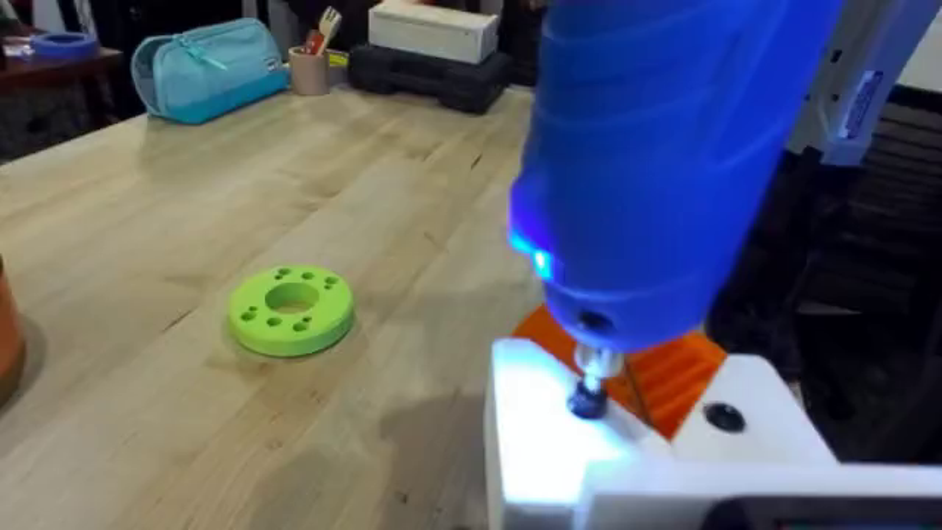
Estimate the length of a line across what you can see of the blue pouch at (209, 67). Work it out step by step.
Actual size ≈ 11.4 cm
Opposite edges: (201, 28), (219, 115)
Size in the image = √((219 - 201)² + (115 - 28)²) = 89 px
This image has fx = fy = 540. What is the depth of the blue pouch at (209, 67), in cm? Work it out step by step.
Distance = focal length × actual size / size in the image = 540 × 11.4 / 89 = 69.2 cm
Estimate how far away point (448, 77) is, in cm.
82.8
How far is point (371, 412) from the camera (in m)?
0.349
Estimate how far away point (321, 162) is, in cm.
64.0
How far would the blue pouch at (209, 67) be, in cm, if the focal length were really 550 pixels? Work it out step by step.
Distance = focal length × actual size / size in the image = 550 × 11.4 / 89 = 70.4 cm
